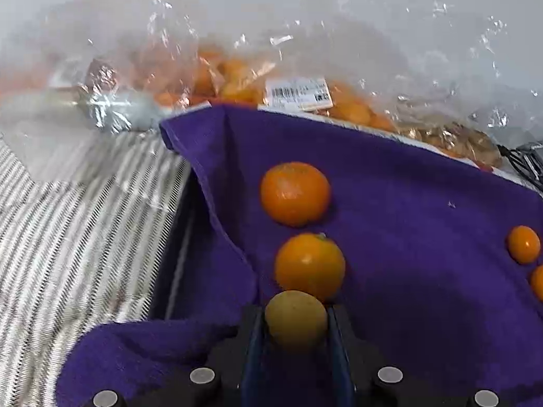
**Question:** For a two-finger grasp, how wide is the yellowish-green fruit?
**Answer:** Probably around 2.2 centimetres.

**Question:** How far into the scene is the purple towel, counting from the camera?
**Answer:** Around 22.2 centimetres.

